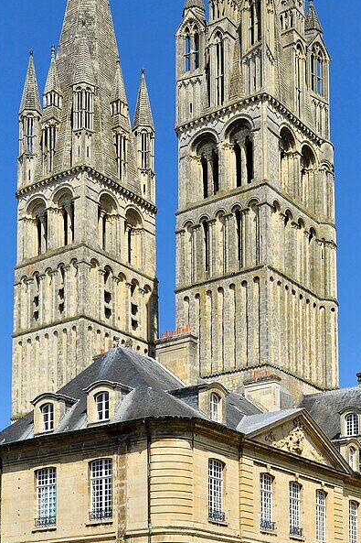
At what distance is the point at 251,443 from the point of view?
40.4m

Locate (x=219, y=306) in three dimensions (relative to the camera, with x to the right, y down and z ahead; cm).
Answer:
(234, 207, 7280)

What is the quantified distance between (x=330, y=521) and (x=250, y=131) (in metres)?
34.2

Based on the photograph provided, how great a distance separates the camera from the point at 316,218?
78295 mm

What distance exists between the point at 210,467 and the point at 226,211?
36.9 meters

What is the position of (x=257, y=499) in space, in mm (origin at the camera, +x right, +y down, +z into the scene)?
(2560, 7591, 40769)

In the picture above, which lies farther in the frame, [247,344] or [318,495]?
[247,344]

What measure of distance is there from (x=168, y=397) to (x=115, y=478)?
3.12 meters

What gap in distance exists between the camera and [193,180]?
255ft

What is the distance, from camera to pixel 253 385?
55.1 metres

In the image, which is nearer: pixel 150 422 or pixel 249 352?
pixel 150 422

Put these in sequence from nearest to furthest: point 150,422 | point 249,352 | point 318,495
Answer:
1. point 150,422
2. point 318,495
3. point 249,352

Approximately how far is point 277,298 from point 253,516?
3173cm

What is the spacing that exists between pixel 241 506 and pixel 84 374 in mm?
8046

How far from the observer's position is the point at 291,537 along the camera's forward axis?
42797 millimetres

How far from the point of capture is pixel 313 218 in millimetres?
77853

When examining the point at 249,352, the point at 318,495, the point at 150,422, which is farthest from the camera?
the point at 249,352

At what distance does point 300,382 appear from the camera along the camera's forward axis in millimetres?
71451

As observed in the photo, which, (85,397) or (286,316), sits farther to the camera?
(286,316)

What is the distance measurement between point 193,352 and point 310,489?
265 inches

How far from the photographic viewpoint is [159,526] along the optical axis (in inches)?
1442

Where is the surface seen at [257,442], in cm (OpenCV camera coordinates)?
(257, 572, 4091)

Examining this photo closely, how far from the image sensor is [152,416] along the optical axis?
122 ft
